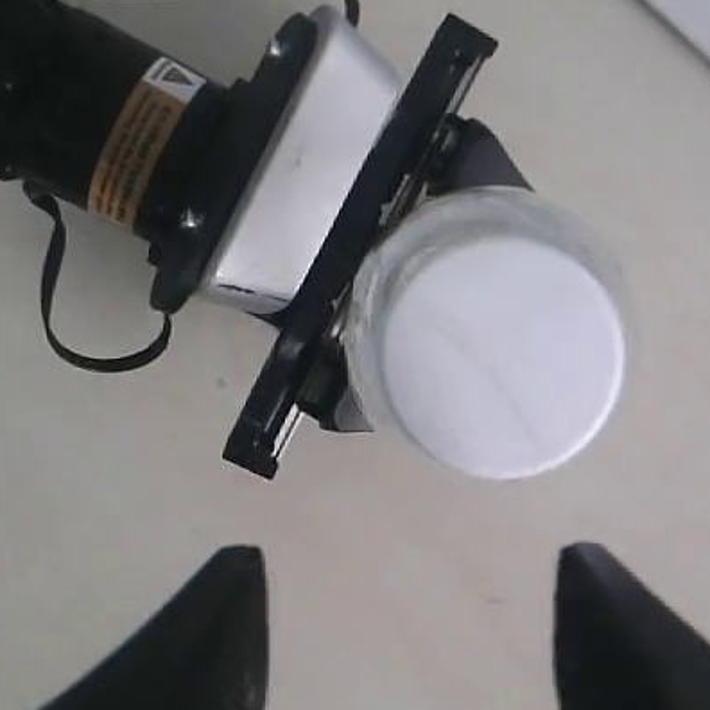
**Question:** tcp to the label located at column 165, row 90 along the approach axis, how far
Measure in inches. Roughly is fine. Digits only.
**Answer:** 8

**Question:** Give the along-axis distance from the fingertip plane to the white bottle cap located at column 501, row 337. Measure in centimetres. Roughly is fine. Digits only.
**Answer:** 4

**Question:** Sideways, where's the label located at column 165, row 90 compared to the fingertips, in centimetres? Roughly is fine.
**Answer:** left: 7

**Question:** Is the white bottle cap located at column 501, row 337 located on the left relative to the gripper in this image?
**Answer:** No.

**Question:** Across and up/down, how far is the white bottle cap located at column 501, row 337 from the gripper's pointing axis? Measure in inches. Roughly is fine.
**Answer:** right: 1, up: 1

